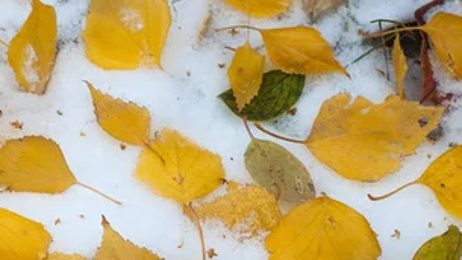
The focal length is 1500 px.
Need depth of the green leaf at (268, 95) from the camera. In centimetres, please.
About 51 cm.
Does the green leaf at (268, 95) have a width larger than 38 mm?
No.
